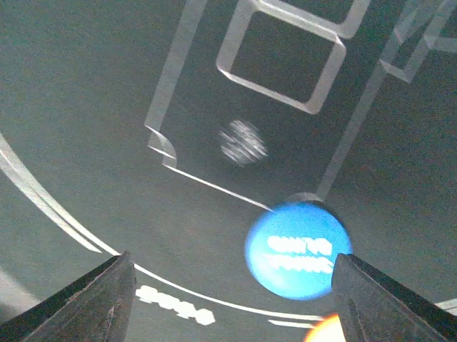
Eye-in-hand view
1. Suppose a toy car drives from the orange button near (329, 330) straight to the photo's left side. Does it have to cross the middle of the photo?
yes
2. If the orange button near (329, 330) switched sides relative to the gripper, would it end up on the camera's right?
no
